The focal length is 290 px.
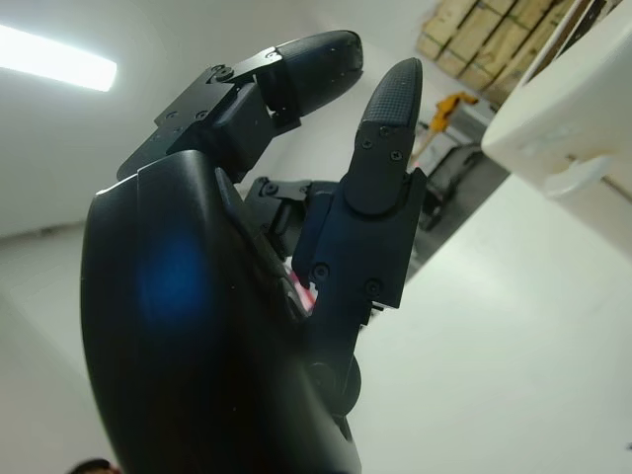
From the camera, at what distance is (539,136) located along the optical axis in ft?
0.51

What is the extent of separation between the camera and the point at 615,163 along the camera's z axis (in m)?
0.14

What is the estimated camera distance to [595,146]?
5.48 inches

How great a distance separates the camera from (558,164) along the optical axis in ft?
0.53
